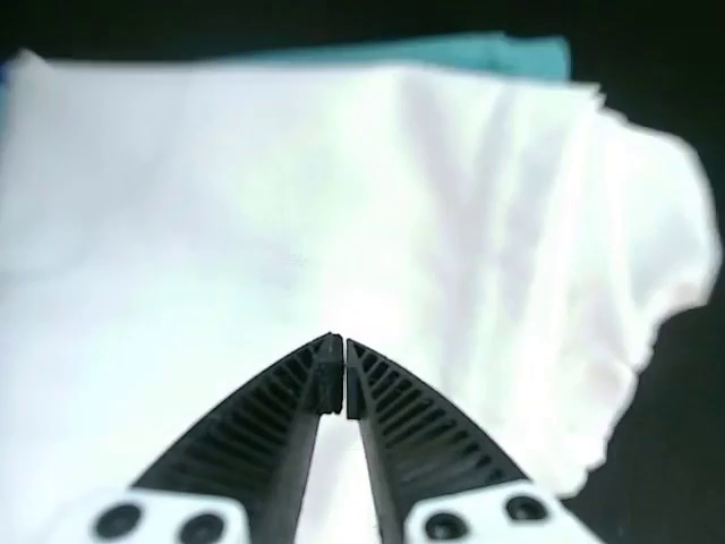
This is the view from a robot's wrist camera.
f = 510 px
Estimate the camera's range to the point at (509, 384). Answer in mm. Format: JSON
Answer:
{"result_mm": 218}
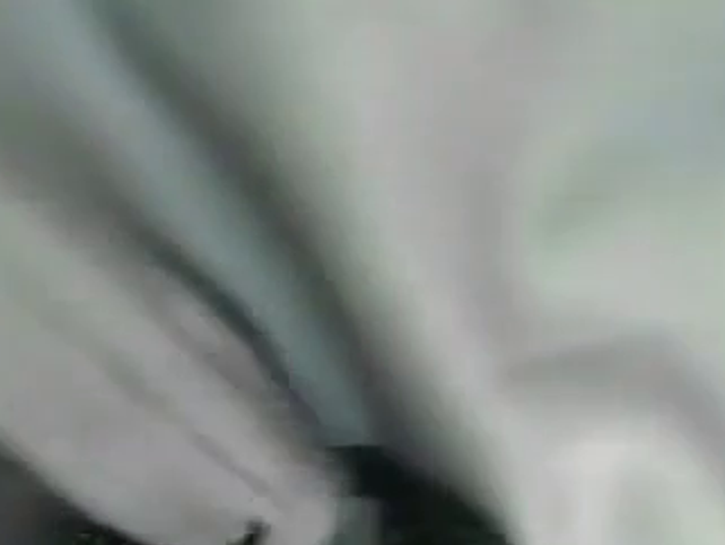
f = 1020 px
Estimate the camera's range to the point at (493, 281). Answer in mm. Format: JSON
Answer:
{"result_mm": 112}
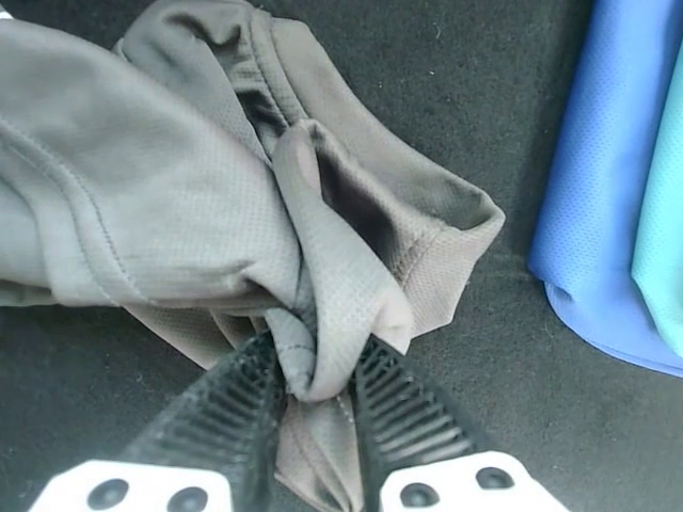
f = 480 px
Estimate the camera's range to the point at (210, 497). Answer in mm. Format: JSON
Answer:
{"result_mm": 74}
